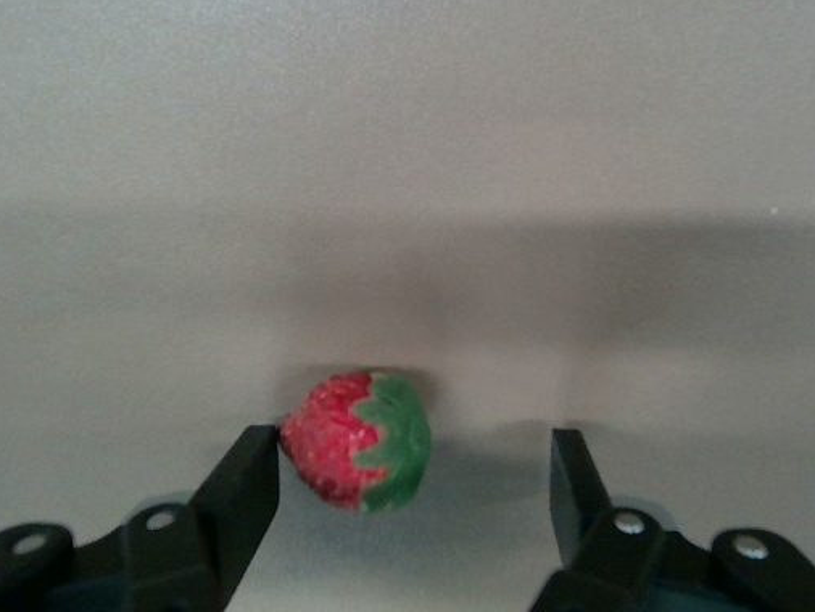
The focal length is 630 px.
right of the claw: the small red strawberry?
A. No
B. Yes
A.
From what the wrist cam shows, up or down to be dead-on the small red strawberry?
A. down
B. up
B.
